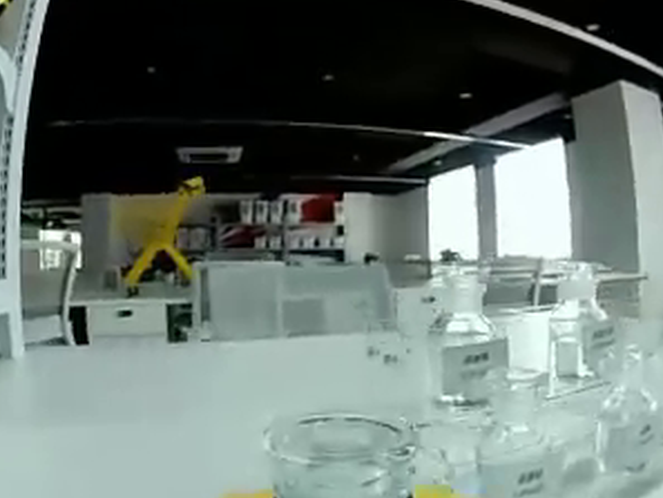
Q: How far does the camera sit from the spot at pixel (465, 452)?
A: 23.7 cm
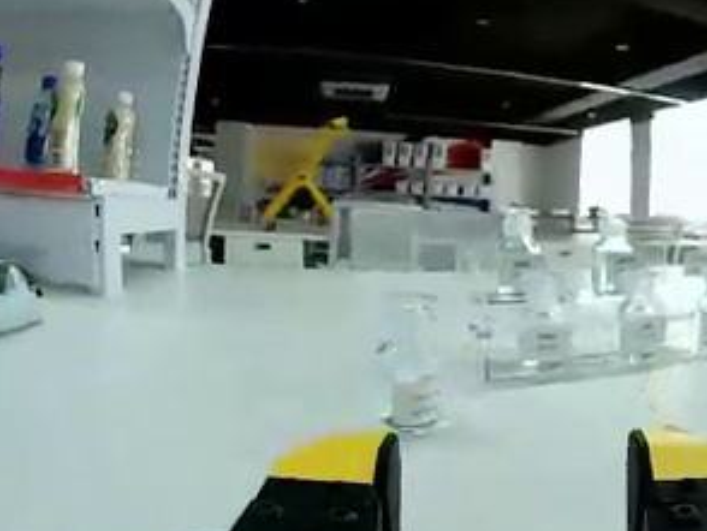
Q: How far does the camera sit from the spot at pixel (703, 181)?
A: 449.7 cm
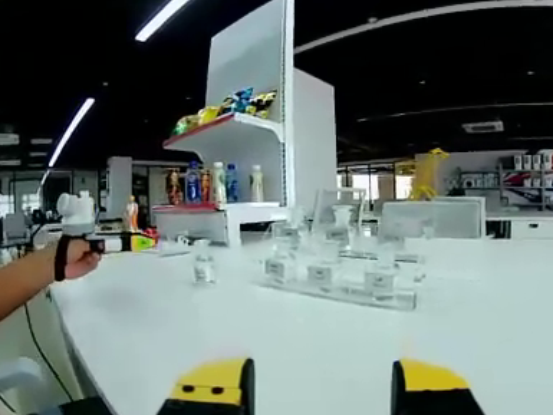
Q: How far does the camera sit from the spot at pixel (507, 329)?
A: 26.9 cm
